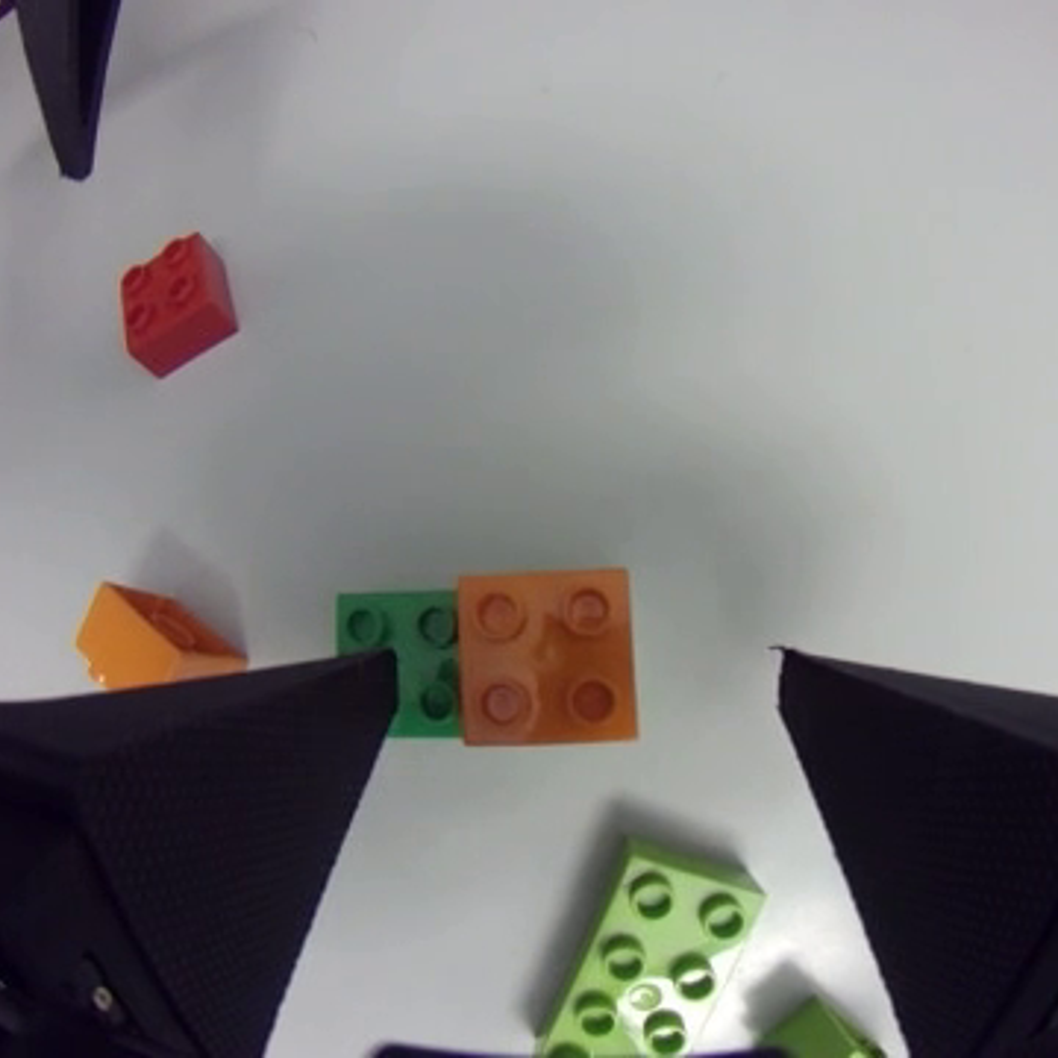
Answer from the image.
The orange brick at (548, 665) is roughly 3.0 cm across.
